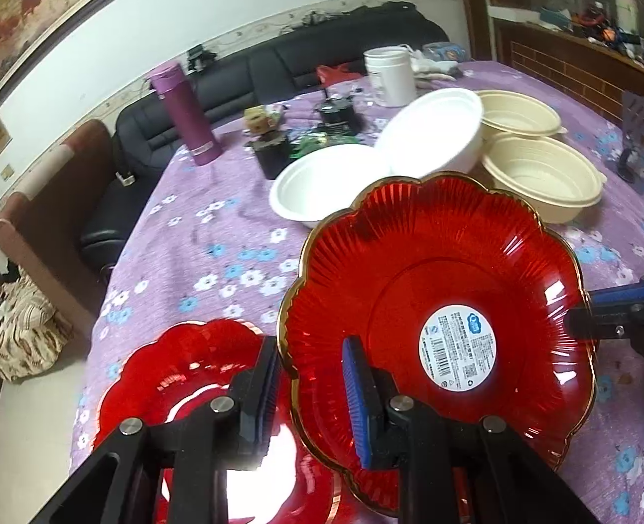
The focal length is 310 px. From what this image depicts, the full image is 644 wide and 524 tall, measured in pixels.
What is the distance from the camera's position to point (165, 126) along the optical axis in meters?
1.328

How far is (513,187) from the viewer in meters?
0.238

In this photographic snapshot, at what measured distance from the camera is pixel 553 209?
0.727 feet

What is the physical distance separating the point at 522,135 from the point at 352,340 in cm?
35.1

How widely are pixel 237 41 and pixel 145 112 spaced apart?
2.073 feet

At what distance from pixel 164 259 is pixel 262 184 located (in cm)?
17.9

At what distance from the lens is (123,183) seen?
1.339 metres

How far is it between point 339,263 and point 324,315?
0.025 metres

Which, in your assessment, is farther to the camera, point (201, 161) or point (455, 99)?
point (201, 161)

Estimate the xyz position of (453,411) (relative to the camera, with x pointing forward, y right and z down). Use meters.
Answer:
(0.129, 0.066, 0.073)

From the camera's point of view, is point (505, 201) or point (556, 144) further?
point (556, 144)

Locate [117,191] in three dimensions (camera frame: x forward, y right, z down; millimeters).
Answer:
(1296, -1054, -366)

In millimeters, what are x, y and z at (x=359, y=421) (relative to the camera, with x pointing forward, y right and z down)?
(80, 11, 46)

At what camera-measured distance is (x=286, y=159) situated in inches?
16.74

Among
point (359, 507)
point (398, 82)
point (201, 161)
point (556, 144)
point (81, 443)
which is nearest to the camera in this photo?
point (359, 507)

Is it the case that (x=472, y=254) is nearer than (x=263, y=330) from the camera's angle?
Yes

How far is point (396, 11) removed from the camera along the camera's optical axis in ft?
3.920

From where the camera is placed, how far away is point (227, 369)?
8.82 inches

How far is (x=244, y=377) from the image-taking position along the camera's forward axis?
98 mm

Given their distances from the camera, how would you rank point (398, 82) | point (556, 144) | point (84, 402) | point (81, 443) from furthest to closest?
1. point (398, 82)
2. point (556, 144)
3. point (84, 402)
4. point (81, 443)

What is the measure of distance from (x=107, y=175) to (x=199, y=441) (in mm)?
1838

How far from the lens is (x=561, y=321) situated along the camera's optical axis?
0.131m

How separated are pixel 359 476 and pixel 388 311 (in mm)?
80
